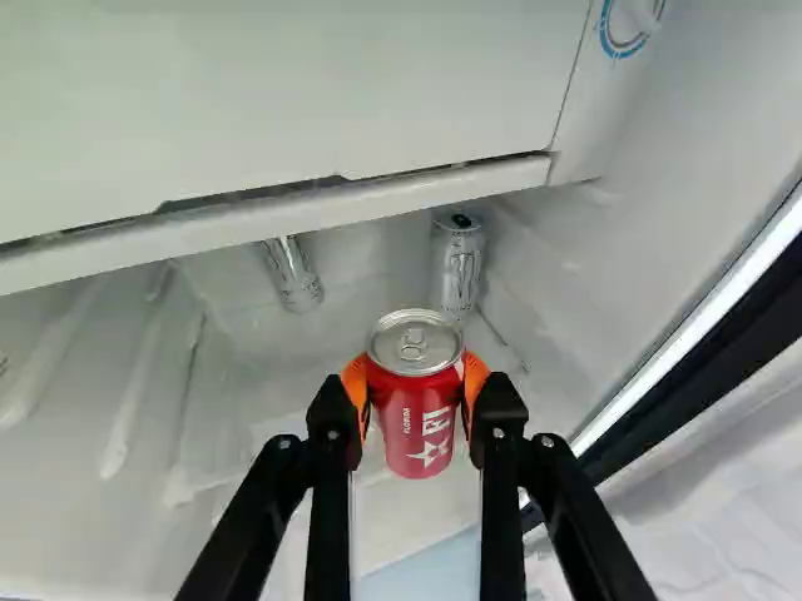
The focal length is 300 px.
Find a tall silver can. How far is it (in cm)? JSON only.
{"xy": [458, 232], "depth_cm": 31.3}
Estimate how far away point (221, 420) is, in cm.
40.8
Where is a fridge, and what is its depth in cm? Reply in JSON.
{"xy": [617, 137], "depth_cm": 18.7}
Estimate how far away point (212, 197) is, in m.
0.145
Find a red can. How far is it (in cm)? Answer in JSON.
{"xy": [416, 349], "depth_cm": 16.1}
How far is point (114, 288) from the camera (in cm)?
27.5
